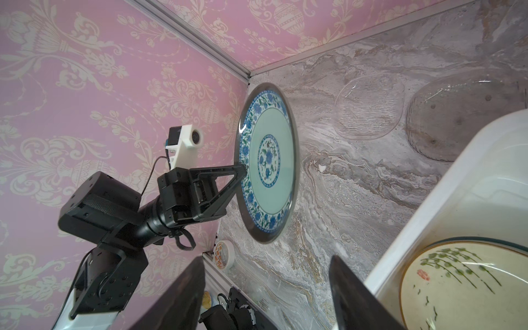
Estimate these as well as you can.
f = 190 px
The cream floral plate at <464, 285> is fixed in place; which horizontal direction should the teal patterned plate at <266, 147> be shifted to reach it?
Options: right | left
right
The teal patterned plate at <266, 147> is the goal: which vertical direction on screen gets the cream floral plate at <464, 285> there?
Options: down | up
up
